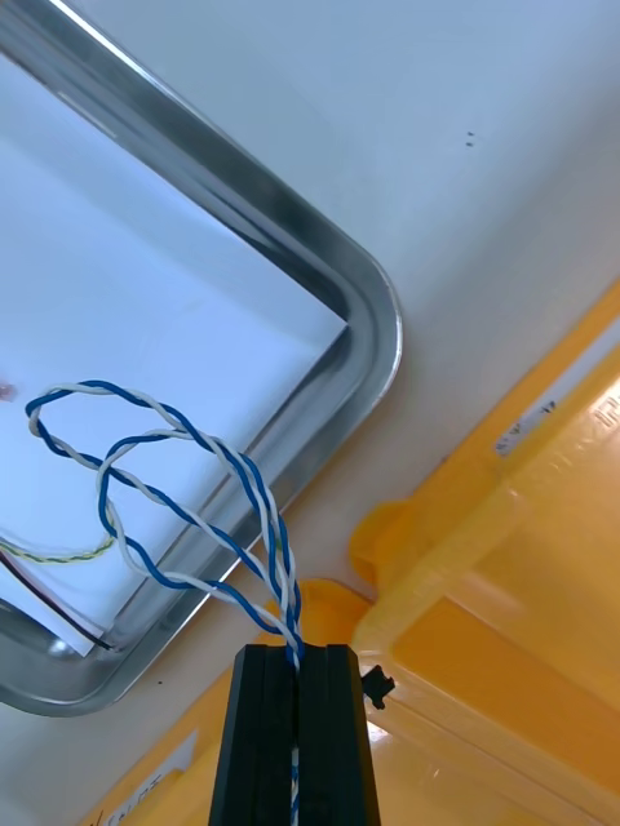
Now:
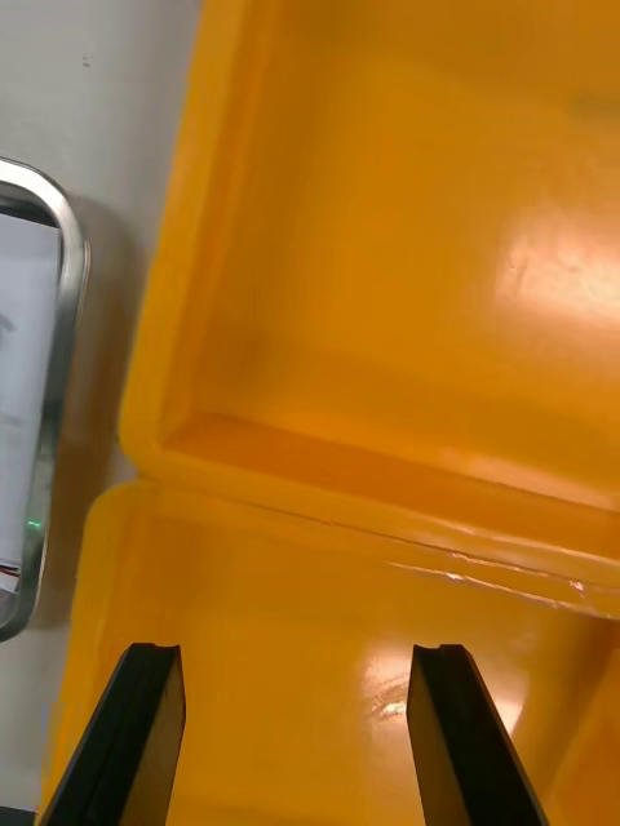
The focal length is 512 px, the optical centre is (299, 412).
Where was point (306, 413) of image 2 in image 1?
[480, 593]
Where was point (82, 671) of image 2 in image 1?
[173, 816]
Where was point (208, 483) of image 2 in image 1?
[417, 700]
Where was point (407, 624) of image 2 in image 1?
[454, 789]
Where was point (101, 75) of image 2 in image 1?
[479, 164]
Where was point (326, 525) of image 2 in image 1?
[502, 767]
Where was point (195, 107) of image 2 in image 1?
out of view
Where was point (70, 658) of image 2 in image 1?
[168, 803]
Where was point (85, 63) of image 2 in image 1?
[470, 142]
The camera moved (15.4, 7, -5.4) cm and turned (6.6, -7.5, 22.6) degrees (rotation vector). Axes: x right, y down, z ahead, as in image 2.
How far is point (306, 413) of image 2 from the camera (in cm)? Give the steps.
Match in image 1: (480, 593)
Lens distortion: small
With the camera's turn undone = (480, 593) rotated by (-6.6, 7.5, -22.6) degrees = (643, 567)
Shift in x = 643 - 306 = 337 px
Pixels from centre = 643 - 299 = 344 px
Depth = (focal length · move right - pixels from centre · move ahead) / shift = (512 · 15.4 - 344 · (-5.4)) / 337 = (7884.8 - (-1857.6)) / 337 = 9742.4 / 337 = 28.9 cm
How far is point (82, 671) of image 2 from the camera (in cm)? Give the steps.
Match in image 1: (173, 816)
Lens distortion: too large to triangulate
Depth ≈ 24.7 cm
